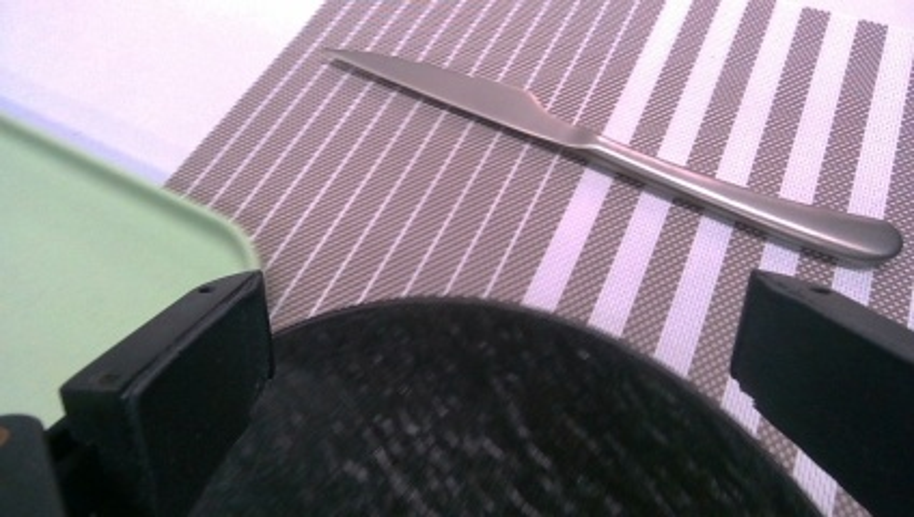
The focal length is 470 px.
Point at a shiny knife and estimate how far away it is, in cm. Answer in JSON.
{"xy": [604, 145], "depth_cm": 17.9}
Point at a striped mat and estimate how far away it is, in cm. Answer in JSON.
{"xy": [453, 216], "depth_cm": 17.6}
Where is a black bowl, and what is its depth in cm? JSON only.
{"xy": [507, 421], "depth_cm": 12.7}
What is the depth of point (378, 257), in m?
0.17
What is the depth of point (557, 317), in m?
0.13
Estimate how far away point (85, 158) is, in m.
0.19
